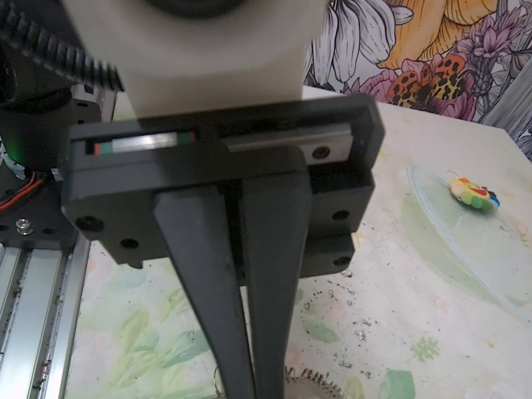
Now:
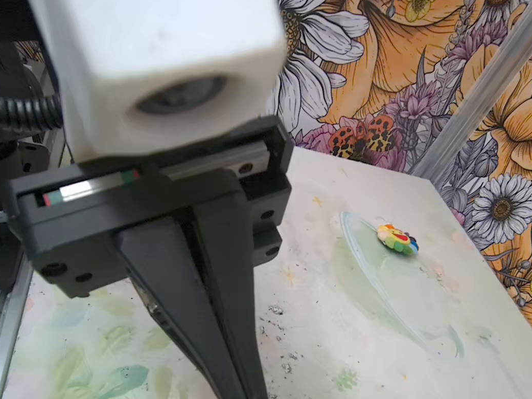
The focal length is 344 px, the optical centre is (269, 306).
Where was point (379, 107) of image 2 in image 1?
[449, 44]
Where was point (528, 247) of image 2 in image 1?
out of view
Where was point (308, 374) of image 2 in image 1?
[384, 342]
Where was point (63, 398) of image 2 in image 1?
[131, 361]
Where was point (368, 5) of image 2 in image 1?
out of view
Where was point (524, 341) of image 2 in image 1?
out of view
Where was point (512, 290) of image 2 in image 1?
out of view
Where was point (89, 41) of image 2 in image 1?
out of view
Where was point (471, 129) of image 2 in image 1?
out of view
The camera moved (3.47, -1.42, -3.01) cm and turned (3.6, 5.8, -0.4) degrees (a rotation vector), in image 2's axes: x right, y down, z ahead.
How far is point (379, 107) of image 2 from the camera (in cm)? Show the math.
In image 1: (449, 44)
Lens distortion: small, but non-square pixels can throw off triangulation
Depth ≈ 68.5 cm
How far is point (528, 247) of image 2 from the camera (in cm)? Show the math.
In image 1: out of view, so can't triangulate
Depth ≈ 61.9 cm
